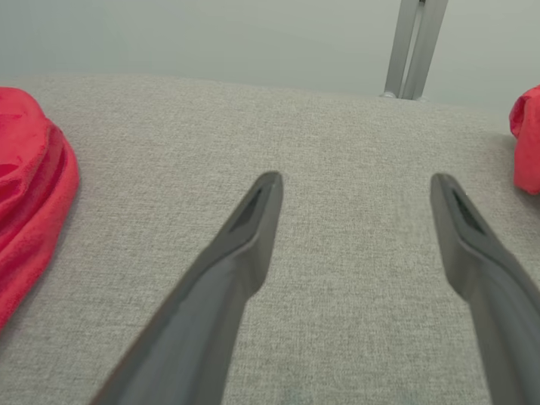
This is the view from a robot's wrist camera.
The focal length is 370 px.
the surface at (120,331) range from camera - 0.196 meters
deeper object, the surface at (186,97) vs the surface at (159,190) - the surface at (186,97)
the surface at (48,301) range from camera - 0.209 meters
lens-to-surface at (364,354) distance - 0.180 meters
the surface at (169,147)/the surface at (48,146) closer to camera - the surface at (48,146)
